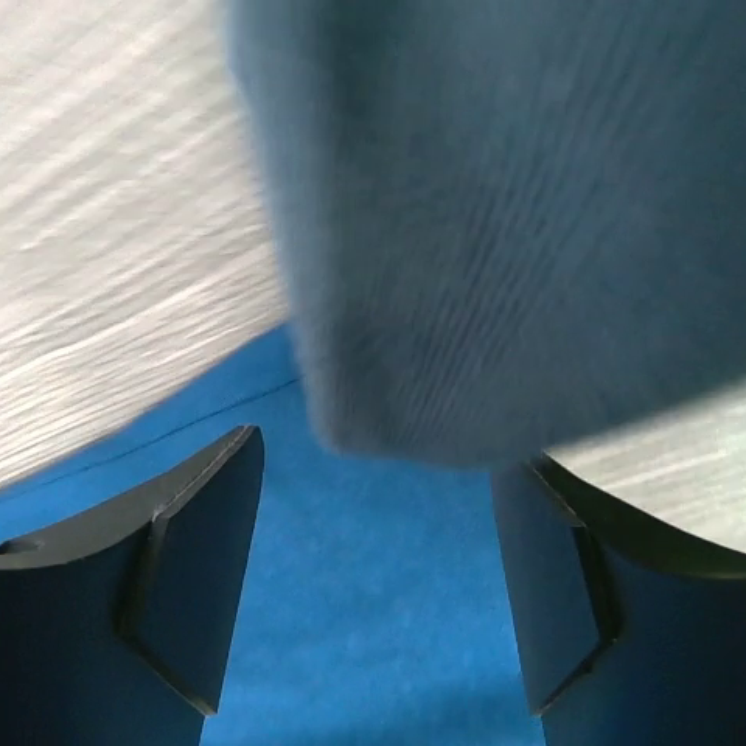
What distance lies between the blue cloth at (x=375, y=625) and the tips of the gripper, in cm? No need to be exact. ~7cm.
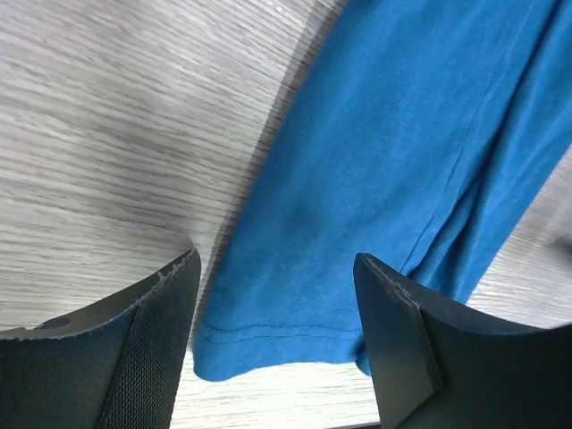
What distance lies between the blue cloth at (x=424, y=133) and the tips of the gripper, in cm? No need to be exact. ~9cm.
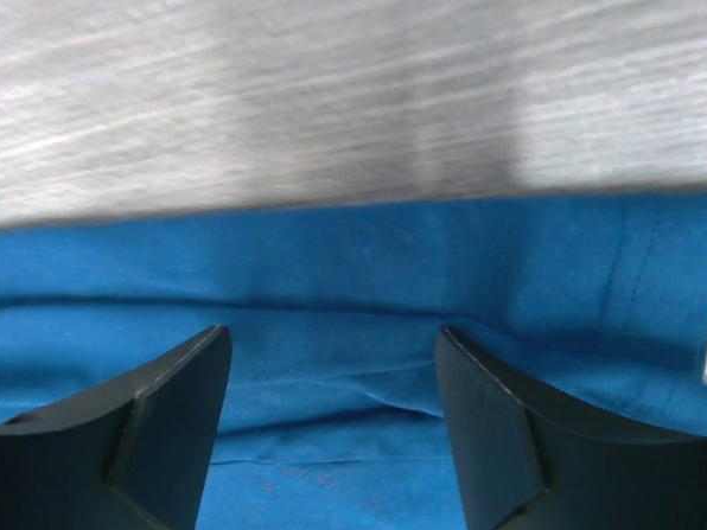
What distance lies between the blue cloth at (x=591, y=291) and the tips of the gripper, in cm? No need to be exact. ~8cm.
